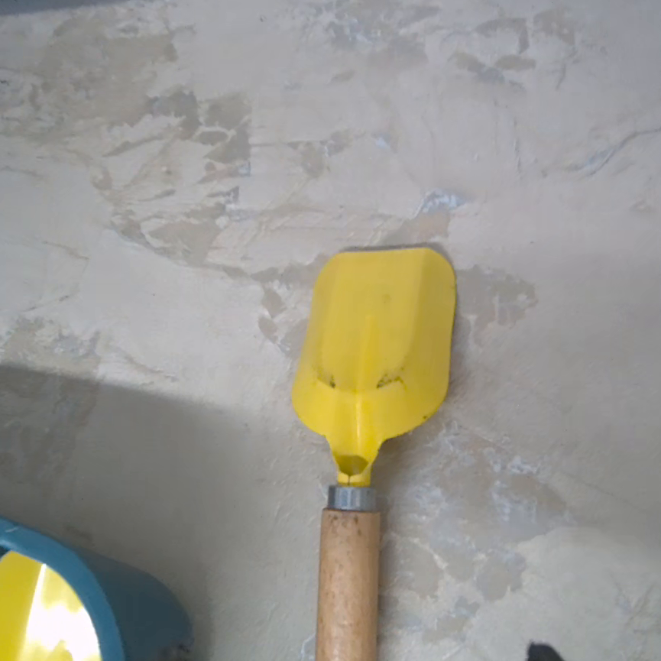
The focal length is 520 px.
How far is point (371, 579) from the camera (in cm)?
18.3
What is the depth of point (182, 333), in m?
0.260
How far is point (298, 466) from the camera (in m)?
0.226
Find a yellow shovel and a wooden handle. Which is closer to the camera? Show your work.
Yellow shovel: pixel (377, 339), depth ≈ 20.7 cm
Wooden handle: pixel (347, 526), depth ≈ 18.3 cm
Comparison: 18.3 < 20.7
Closer to the camera: wooden handle
